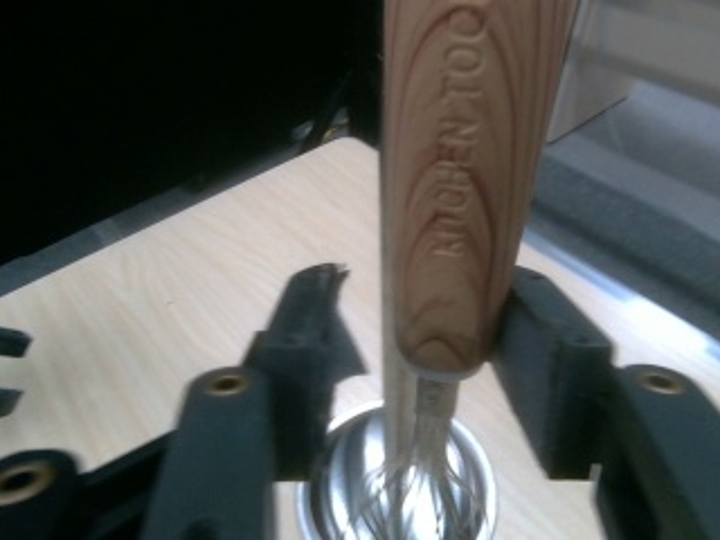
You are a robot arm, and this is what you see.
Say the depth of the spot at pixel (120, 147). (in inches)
36.9

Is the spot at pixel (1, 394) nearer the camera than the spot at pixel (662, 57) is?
Yep

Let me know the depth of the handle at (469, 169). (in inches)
2.9

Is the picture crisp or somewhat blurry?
Somewhat blurry

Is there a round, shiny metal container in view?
Yes, near the bottom

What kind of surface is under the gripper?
A light wood-look tabletop

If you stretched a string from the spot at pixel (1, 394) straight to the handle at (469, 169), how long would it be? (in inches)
15.6

